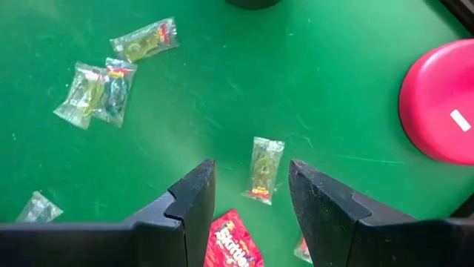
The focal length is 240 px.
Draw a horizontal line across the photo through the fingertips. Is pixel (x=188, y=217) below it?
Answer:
Yes
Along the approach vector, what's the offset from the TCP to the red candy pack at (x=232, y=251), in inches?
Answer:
About 5 inches
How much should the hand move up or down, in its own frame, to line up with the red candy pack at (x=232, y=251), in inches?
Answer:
Down by 7 inches
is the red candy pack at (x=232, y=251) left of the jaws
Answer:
Yes
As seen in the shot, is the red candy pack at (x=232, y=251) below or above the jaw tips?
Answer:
Below
